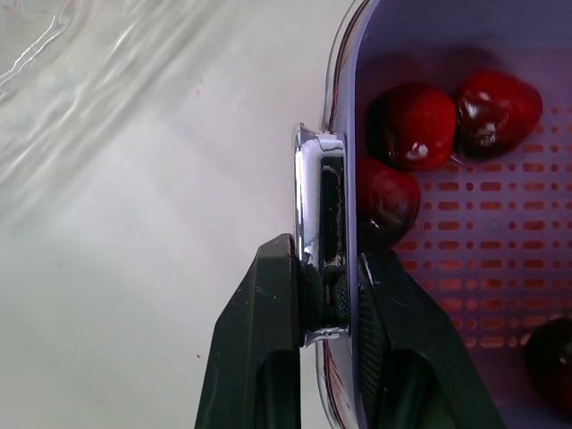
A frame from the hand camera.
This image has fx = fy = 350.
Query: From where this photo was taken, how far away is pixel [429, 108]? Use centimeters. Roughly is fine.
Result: 12 centimeters
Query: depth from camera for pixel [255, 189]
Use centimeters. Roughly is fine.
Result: 16 centimeters
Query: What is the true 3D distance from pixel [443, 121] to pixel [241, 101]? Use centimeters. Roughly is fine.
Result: 9 centimeters
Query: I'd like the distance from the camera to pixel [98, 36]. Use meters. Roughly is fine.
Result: 0.16 meters
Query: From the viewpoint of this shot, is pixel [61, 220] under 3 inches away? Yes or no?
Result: no
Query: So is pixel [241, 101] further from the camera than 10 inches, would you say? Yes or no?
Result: no
